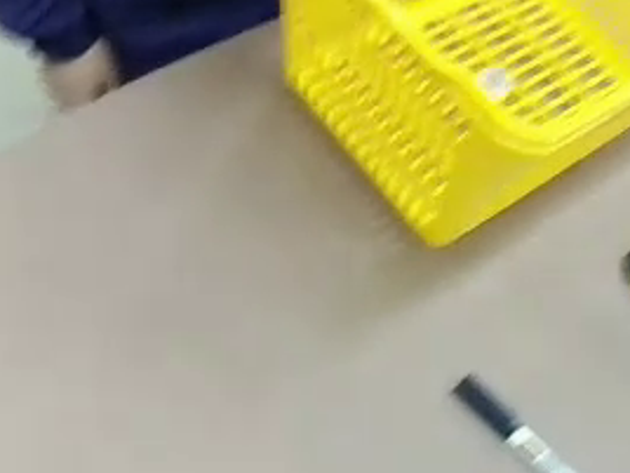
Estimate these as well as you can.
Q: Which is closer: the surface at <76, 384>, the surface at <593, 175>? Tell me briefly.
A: Going with the surface at <76, 384>.
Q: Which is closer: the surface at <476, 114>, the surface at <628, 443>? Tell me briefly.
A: Going with the surface at <476, 114>.
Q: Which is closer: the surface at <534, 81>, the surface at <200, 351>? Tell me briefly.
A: Going with the surface at <200, 351>.
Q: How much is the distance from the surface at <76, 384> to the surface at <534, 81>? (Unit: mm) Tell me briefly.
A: About 445 millimeters apart.
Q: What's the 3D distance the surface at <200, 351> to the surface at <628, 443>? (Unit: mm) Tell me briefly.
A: Just about 307 millimeters.
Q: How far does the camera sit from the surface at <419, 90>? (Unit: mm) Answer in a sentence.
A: The camera is 496 millimeters from the surface at <419, 90>.
